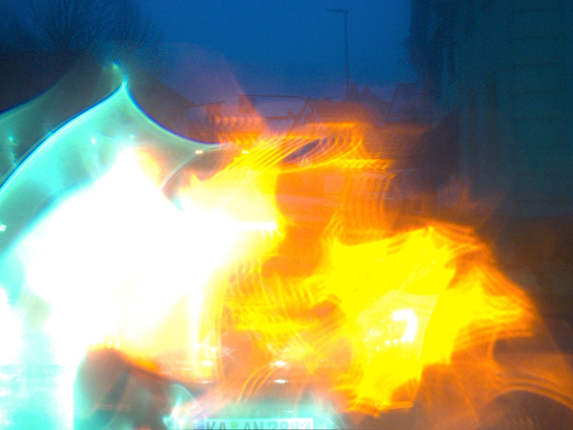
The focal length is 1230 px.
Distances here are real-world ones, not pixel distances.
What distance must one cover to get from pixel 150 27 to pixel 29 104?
10726 mm

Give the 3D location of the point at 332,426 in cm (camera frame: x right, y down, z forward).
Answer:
(19, 88, 514)

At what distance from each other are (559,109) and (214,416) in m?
12.8

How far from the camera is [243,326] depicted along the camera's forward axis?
5222 mm

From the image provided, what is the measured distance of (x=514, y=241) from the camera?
18.6 m

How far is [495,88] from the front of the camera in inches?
806

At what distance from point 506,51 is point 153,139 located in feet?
179

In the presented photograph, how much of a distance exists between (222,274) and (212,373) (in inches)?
16.6

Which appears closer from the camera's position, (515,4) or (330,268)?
(330,268)

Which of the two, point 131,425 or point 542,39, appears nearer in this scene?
point 131,425

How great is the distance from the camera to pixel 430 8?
32.7 metres

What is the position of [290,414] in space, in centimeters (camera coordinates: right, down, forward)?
(2, 83, 515)

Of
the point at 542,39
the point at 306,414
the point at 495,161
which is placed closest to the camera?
the point at 306,414

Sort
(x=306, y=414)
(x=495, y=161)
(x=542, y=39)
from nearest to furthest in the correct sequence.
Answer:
(x=306, y=414)
(x=542, y=39)
(x=495, y=161)

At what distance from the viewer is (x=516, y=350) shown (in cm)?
1104

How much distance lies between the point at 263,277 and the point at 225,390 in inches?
19.7

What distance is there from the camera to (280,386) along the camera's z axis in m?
5.18

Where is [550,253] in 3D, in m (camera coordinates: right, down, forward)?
(3.29, 0.47, 15.32)

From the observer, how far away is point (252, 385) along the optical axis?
17.0 ft

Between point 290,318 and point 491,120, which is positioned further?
point 491,120

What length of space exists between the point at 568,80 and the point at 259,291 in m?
12.7

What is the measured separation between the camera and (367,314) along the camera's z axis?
17.3 ft

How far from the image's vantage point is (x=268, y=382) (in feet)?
17.0
